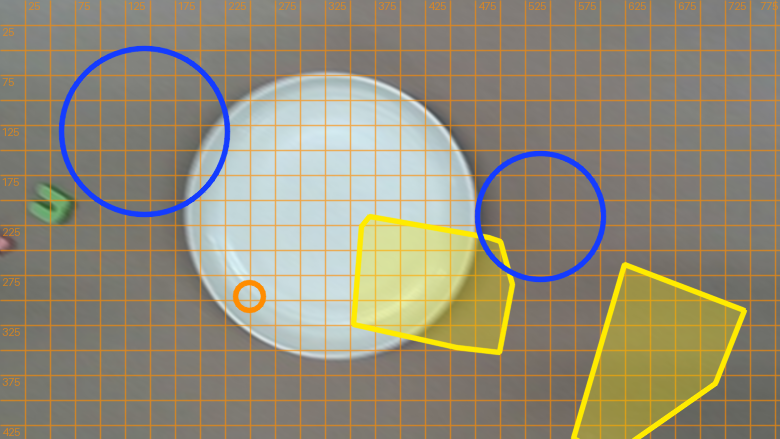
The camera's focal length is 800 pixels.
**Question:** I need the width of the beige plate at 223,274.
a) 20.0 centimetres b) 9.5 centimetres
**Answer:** a)

